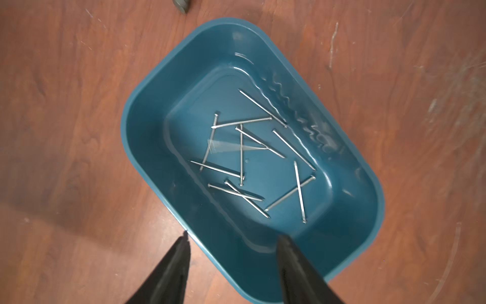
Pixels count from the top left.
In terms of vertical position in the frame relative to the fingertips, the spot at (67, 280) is further down.
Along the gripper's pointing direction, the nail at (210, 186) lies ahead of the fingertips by 11.5cm.
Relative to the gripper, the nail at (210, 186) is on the left.
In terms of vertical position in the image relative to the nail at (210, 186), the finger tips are further down.
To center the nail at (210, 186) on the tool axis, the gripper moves 3.4cm left and 5.1cm down.
